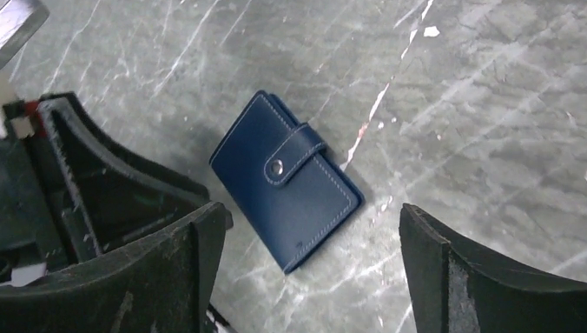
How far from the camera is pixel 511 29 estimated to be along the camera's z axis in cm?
18.5

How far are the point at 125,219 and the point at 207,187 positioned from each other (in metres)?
0.093

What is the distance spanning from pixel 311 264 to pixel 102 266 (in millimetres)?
183

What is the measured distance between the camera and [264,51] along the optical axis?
277 millimetres

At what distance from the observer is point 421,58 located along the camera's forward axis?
212 mm

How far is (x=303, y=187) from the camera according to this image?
0.788 feet

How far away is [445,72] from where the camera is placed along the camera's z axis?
0.671 feet

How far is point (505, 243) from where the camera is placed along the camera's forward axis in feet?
0.618

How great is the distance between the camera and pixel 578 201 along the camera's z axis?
0.556 ft

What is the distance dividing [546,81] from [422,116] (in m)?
0.064

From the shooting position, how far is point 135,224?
22.1cm

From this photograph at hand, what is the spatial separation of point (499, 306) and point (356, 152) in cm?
18.0

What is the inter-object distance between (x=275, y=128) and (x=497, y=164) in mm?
136

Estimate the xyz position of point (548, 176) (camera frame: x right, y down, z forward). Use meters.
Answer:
(0.127, 0.005, 0.177)

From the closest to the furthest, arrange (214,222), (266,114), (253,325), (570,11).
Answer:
(214,222)
(570,11)
(266,114)
(253,325)

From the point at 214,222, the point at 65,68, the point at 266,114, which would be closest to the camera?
the point at 214,222

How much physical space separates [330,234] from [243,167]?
0.079 metres

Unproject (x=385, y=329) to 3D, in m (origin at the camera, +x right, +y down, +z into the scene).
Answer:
(0.057, 0.100, 0.227)

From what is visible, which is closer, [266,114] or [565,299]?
[565,299]

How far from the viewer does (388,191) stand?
22.5 centimetres

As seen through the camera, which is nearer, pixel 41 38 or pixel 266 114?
pixel 266 114

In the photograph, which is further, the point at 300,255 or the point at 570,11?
the point at 300,255

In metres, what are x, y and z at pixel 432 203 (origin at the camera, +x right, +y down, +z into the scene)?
(0.080, 0.021, 0.210)
